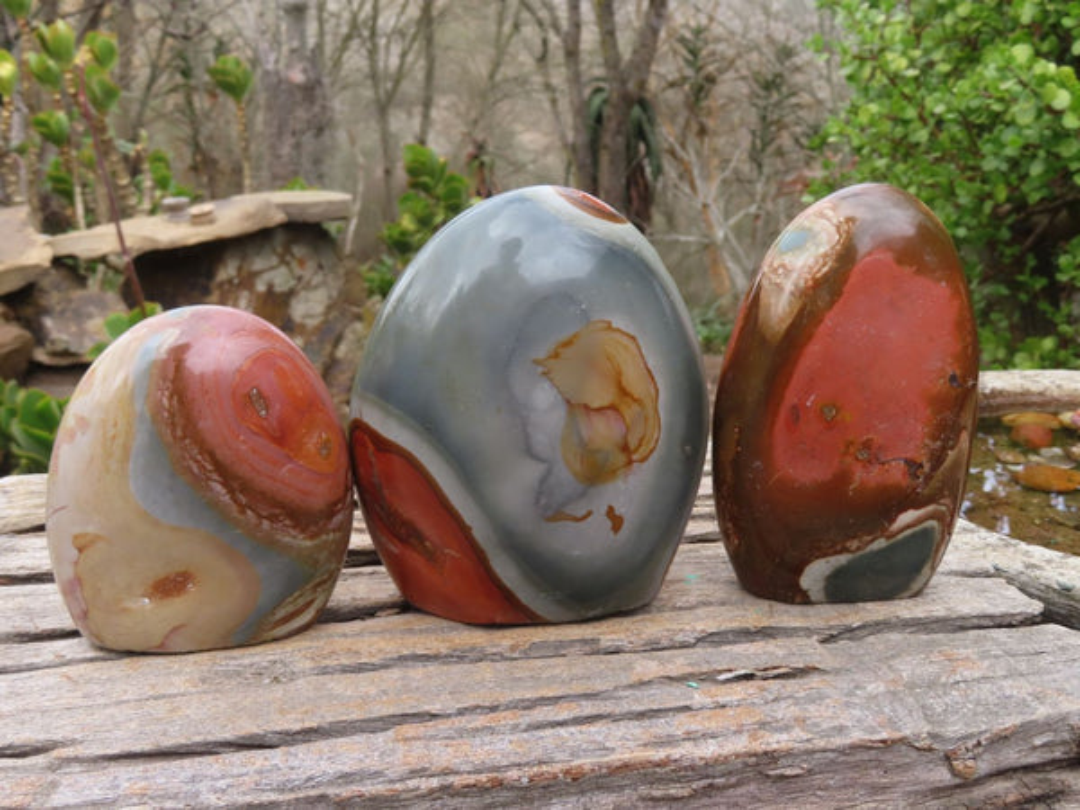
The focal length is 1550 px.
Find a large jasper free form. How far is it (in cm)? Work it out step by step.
Position in the image: (530, 416)
Edges: (512, 621), (551, 189)
Apparent size = sqrt((551 - 512)**2 + (621 - 189)**2) = 434 px
True size ~ 12.0 cm
Depth = focal length * true size / apparent size = 1550 * 12.0 / 434 = 42.9 cm
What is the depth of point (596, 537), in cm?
43.1
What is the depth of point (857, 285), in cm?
43.1
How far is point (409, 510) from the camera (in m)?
0.434
